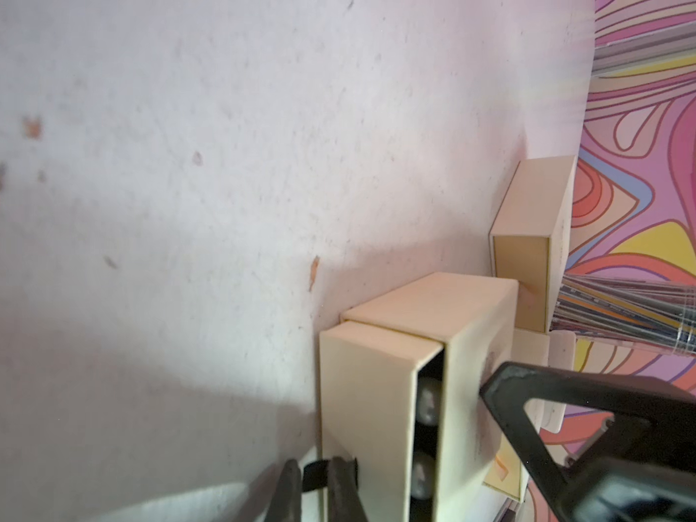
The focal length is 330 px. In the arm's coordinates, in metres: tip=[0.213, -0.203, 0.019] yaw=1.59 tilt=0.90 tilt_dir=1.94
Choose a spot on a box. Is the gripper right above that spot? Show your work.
Box: at (530, 230)
Spot straight below the gripper: (290, 468)
Gap right in the image ~ 0.195 m
Gap up in the image ~ 0.062 m
Image right, in the arm's axes = (cos(yaw), sin(yaw)) = (cos(1.59), sin(1.59)) = (-0.019, 1.000)
Image up, in the arm's axes = (-sin(yaw), cos(yaw)) = (-1.000, -0.019)
Move = gap right * image right + gap up * image up = 0.195 * (-0.019, 1.000) + 0.062 * (-1.000, -0.019) = (-0.066, 0.194) m
Goal = tip + move = (0.213, -0.203) + (-0.066, 0.194) = (0.147, -0.009) m
Distance to move = sqrt((-0.066)**2 + 0.194**2) = 0.205 m
Lined up (within 0.02 m)? 0.205 >= 0.02, so no
